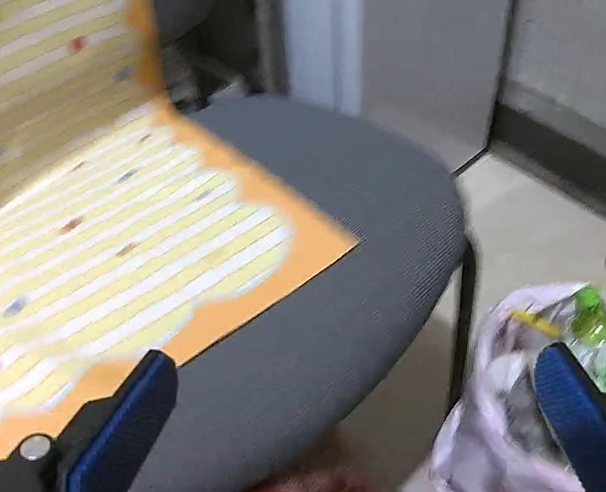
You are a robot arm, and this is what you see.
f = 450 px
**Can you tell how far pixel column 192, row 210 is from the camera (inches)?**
13.9 in.

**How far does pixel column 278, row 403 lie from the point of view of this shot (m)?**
0.235 m.

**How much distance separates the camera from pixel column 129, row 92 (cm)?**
46.6 cm.

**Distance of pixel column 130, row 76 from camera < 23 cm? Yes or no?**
No.

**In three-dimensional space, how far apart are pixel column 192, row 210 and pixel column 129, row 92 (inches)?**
8.6 in.

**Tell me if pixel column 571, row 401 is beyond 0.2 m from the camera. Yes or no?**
No.

